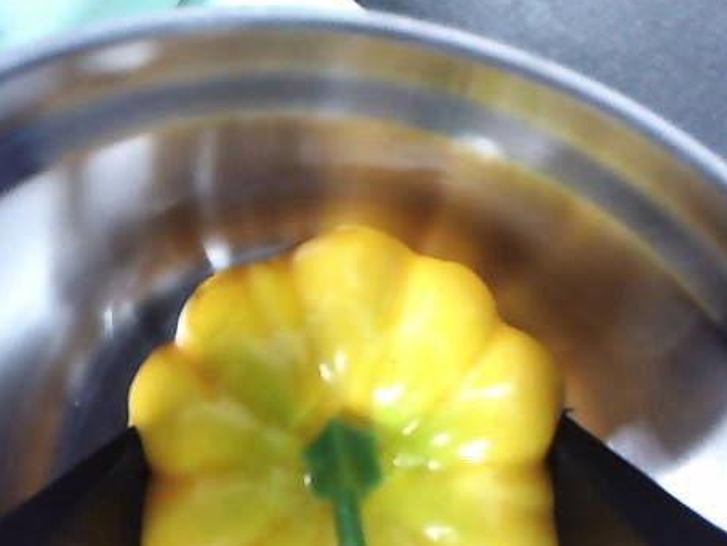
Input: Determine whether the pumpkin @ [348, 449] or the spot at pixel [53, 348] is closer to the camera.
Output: the pumpkin @ [348, 449]
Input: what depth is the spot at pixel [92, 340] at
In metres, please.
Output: 0.142 m
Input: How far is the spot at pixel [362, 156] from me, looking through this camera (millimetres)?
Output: 117 mm
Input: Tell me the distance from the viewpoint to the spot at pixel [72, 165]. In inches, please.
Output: 4.3 in
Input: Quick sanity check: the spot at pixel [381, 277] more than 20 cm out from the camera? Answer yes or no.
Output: no
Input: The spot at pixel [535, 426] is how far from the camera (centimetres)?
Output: 10.5 cm
